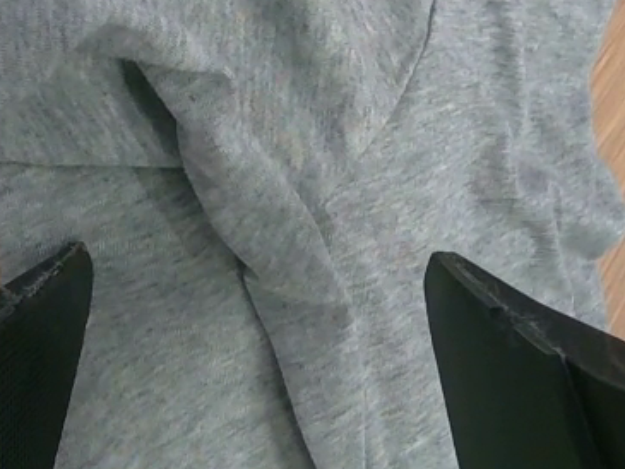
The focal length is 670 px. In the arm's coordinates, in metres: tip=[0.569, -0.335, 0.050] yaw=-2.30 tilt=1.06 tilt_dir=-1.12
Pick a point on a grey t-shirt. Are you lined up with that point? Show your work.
Grey t-shirt: pixel (242, 19)
Going straight down, the gripper lands at: (207, 253)
Gap right in the image ≈ 0.007 m
Gap up in the image ≈ 0.060 m
Image right, in the arm's axes = (cos(yaw), sin(yaw)) = (cos(-2.30), sin(-2.30)) = (-0.666, -0.746)
Image up, in the arm's axes = (-sin(yaw), cos(yaw)) = (0.746, -0.666)
Move = gap right × image right + gap up × image up = 0.007 × (-0.666, -0.746) + 0.060 × (0.746, -0.666) = (0.040, -0.045) m
Target = tip + move = (0.569, -0.335) + (0.040, -0.045) = (0.609, -0.380) m
Distance to move = √(0.040² + (-0.045)²) = 0.060 m
Lined up (within 0.02 m)? 0.060 ≥ 0.02, so no
